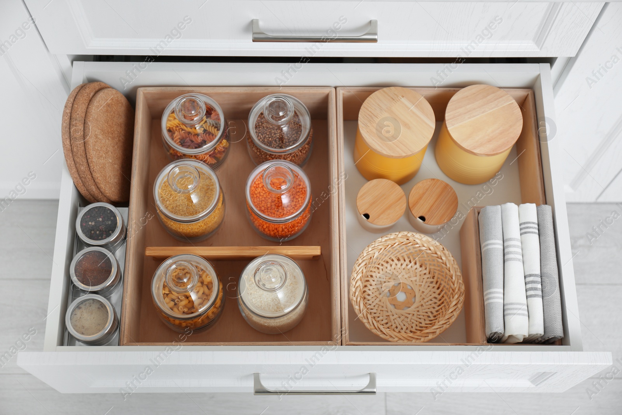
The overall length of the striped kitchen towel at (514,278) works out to 19.8 cm.
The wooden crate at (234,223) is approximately 33.2 cm in width.
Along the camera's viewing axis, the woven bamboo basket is 104.3 cm out.
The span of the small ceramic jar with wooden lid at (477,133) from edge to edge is 11.5 cm.
